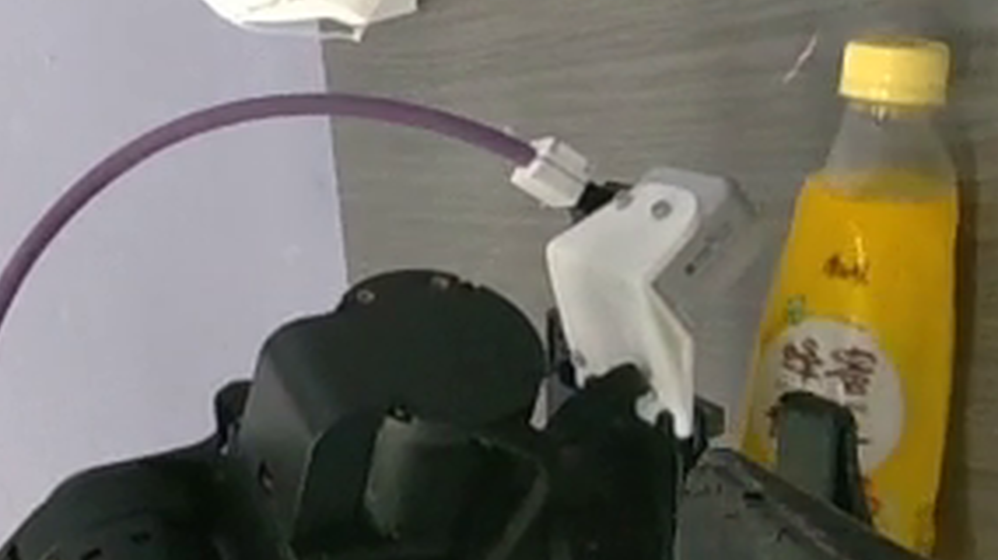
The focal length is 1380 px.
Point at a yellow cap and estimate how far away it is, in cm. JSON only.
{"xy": [884, 68], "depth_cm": 41.1}
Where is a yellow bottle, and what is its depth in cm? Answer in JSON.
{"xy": [859, 327], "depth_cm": 41.4}
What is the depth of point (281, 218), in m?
0.952
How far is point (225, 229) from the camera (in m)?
0.937
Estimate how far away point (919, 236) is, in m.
0.410
